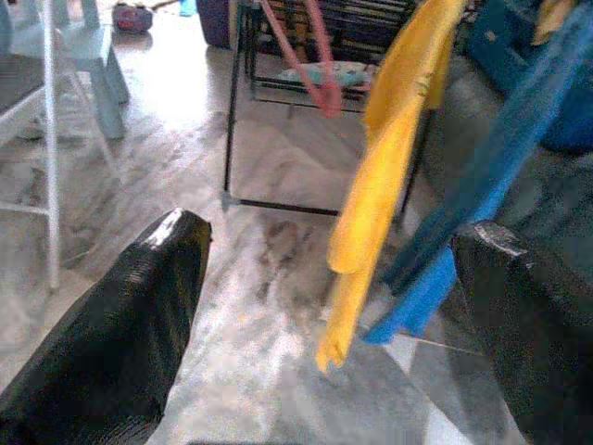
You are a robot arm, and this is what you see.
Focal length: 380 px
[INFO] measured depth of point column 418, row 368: 89cm
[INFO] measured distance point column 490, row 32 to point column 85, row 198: 122cm
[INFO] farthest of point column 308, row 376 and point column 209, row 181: Point column 209, row 181
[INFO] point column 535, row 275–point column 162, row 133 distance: 138cm
